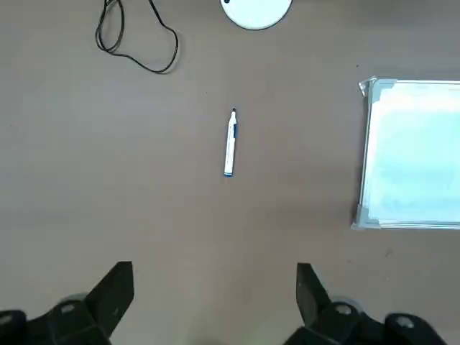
The lateral and vertical move bringing the gripper in line with the white marker is 0.4 cm to the right and 10.6 cm up.
To be level with the white marker, the gripper must still advance 41.9 cm.
